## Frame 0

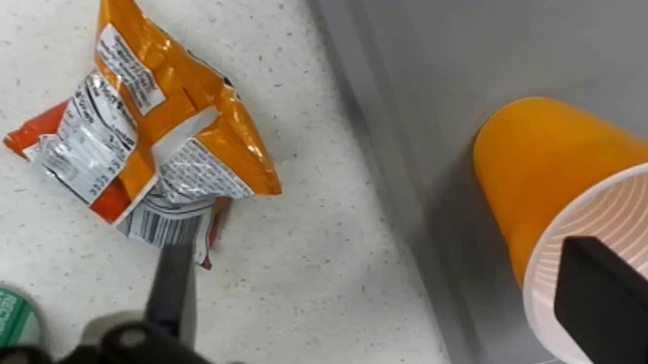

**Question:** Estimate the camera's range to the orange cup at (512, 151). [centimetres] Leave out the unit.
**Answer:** 30.7

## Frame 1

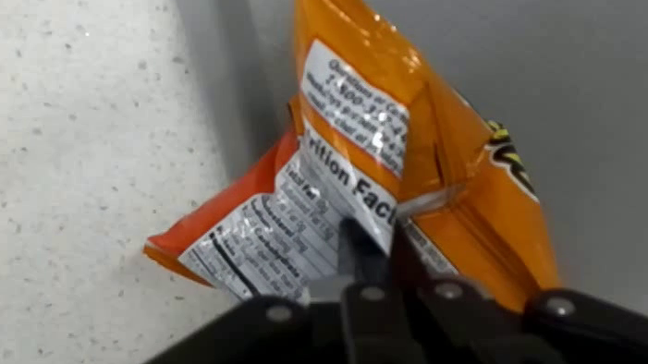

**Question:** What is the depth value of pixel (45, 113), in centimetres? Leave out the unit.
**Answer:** 22.3

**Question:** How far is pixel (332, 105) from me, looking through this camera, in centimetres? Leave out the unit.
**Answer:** 15.6

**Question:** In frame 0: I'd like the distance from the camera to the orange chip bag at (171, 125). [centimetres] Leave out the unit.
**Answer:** 28.7

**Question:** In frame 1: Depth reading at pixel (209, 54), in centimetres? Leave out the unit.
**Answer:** 21.2

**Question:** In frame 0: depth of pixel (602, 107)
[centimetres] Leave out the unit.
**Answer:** 35.8

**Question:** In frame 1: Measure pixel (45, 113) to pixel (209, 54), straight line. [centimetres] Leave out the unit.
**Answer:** 6.2

